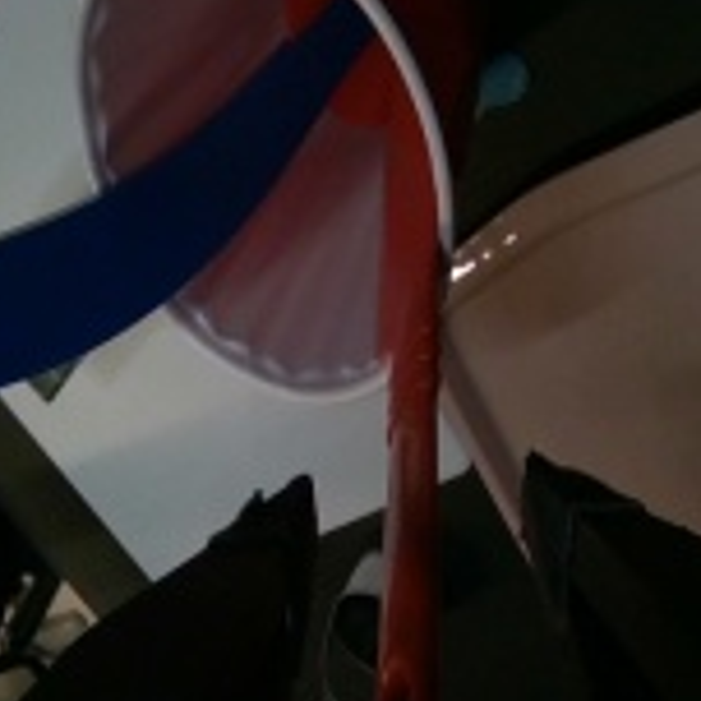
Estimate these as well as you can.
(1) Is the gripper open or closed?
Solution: The gripper is open.
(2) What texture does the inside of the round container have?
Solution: Ridges fanning out
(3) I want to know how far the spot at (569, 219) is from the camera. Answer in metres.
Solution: About 0.262 m.
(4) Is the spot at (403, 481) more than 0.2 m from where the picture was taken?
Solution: No.
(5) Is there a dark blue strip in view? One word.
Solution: Yes
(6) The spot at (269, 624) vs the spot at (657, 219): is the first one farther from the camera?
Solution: No.
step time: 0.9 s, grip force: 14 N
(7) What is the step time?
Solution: The step time is 0.9 s.
